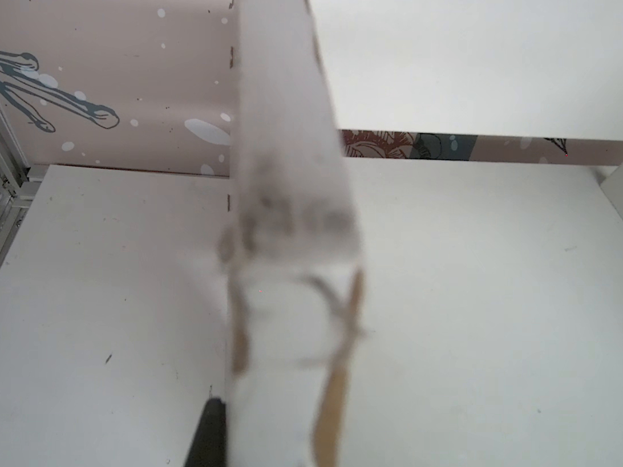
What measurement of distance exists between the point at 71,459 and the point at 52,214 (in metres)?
0.25

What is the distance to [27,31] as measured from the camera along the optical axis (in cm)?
35.5

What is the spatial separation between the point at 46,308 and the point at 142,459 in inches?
6.75

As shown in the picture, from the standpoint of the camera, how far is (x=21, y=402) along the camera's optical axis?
32.1cm

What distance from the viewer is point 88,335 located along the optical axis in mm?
361

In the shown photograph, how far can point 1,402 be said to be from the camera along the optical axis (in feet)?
1.04

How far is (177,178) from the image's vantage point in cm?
48.3

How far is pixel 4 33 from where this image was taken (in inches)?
13.87

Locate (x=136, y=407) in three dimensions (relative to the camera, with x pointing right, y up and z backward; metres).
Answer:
(-0.159, -0.146, -0.339)

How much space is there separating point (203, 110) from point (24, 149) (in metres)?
0.25

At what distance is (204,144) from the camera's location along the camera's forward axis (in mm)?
488

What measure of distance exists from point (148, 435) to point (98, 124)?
1.114 ft

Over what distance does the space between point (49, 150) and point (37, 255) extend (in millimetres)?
152

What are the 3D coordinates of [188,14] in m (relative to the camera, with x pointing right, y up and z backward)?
(-0.127, 0.212, -0.368)

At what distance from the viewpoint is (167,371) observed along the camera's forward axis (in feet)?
1.18

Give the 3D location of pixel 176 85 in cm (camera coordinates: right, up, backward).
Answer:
(-16.0, 16.4, -42.2)

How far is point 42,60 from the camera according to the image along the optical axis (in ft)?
1.24

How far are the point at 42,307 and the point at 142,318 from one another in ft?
0.34
